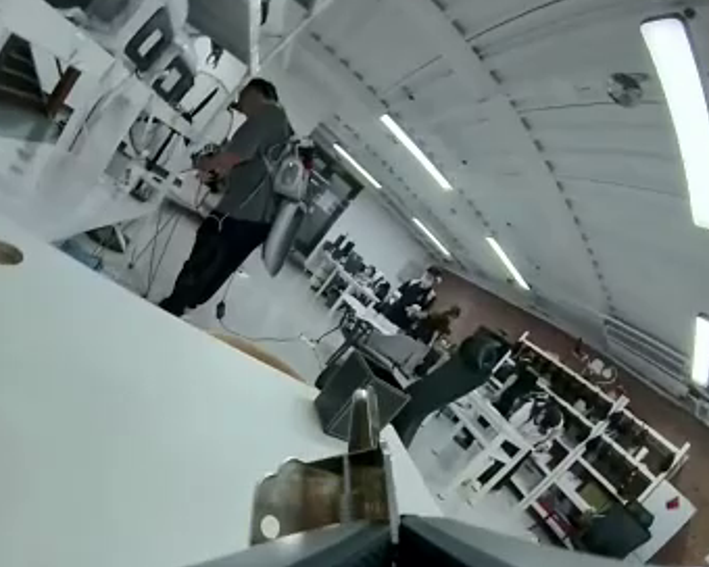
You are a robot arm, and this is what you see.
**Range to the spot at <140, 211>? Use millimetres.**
Somewhere near 1305 millimetres.

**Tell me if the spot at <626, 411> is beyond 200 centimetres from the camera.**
yes

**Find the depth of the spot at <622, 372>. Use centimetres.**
I'd say 319.1 centimetres.

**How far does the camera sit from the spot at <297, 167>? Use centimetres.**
That's 167.5 centimetres.

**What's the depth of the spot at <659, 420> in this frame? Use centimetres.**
The camera is 253.1 centimetres from the spot at <659, 420>.

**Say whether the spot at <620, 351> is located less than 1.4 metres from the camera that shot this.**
no

